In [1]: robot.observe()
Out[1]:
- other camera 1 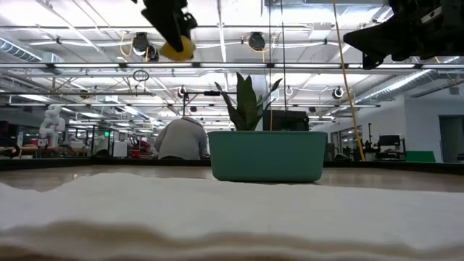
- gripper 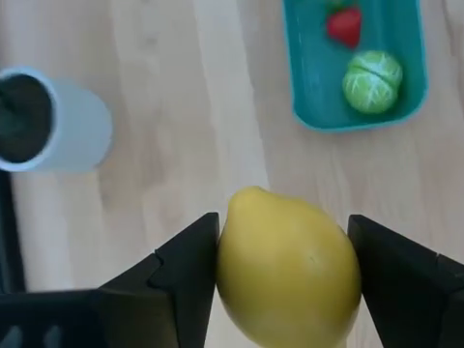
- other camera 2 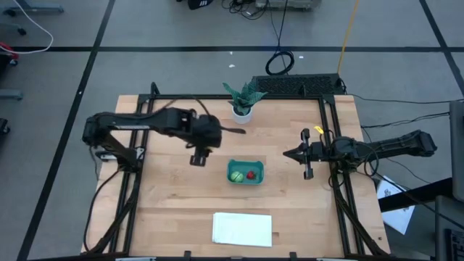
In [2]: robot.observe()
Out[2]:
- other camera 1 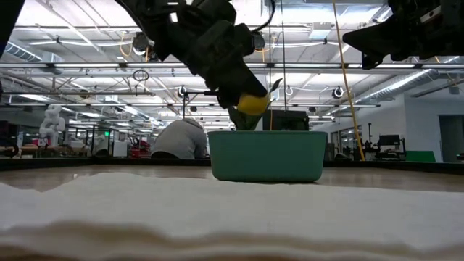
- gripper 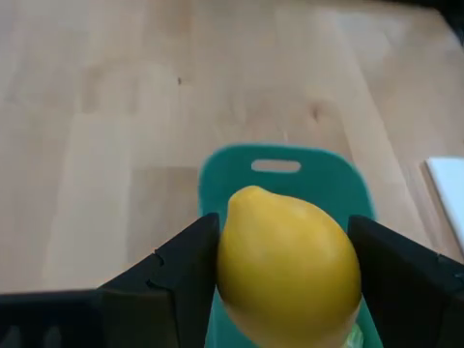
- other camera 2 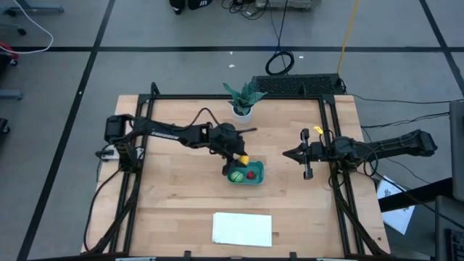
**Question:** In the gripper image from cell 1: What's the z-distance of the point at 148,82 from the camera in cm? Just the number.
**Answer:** 34.7

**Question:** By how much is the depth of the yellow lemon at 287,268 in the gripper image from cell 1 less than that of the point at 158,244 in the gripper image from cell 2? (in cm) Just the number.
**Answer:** 13.4

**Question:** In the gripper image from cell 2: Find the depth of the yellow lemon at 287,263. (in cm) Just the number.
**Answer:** 8.3

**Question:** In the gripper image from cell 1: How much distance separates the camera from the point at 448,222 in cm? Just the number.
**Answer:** 26.5

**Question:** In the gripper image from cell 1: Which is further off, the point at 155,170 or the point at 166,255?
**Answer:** point at 155,170

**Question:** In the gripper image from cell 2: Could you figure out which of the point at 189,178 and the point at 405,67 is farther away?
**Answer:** point at 405,67

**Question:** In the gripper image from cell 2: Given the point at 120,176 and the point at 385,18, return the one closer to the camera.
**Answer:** point at 120,176

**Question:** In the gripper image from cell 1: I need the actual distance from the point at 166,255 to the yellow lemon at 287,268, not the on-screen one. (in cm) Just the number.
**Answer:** 3.1

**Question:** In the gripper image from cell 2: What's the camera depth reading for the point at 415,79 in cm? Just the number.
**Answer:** 35.3

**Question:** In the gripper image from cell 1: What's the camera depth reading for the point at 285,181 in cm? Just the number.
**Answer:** 30.6

